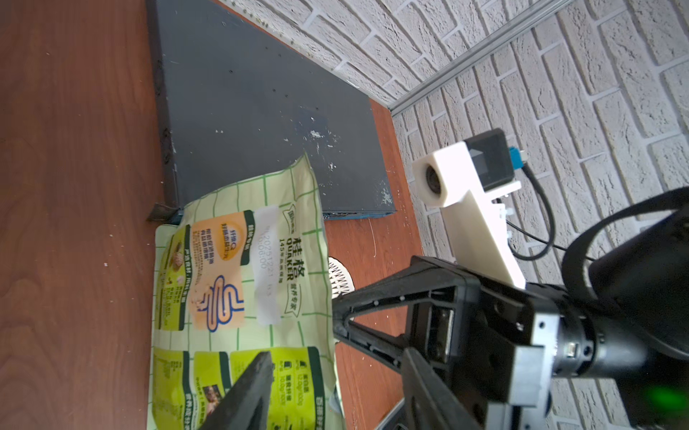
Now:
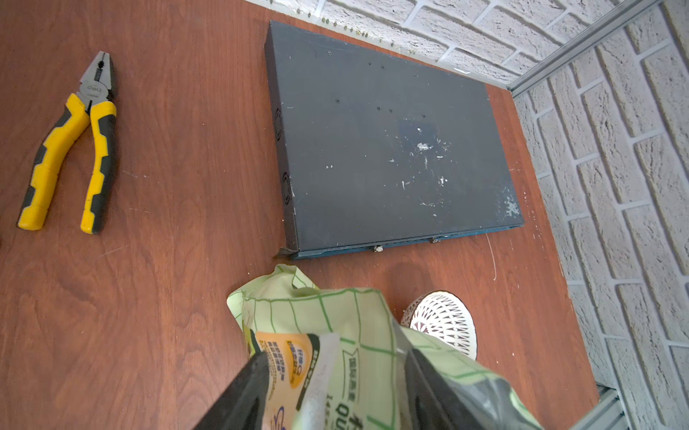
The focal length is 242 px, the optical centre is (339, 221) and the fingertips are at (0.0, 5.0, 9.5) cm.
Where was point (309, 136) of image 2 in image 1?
[196, 96]
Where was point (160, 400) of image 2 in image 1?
out of view
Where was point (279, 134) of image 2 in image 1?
[159, 89]
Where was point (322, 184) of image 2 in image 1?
[207, 146]
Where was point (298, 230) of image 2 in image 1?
[179, 188]
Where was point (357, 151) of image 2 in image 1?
[250, 123]
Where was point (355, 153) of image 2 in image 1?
[248, 125]
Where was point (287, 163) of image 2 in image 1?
[168, 118]
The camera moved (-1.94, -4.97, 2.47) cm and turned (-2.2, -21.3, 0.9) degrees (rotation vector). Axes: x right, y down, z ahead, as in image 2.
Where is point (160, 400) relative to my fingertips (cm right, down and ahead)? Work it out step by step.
Match in image 1: out of view, so can't triangulate
Depth by eye ≈ 22.0 cm
Right of the camera ≈ -16.4 cm
Down from the camera ≈ 15.3 cm
Offset = (right, down, depth) - fingertips = (-16.4, 15.3, 22.0) - (0.0, 5.0, 9.5) = (-16.4, 10.3, 12.5) cm
If I closed now, would that point be between the fingertips? no
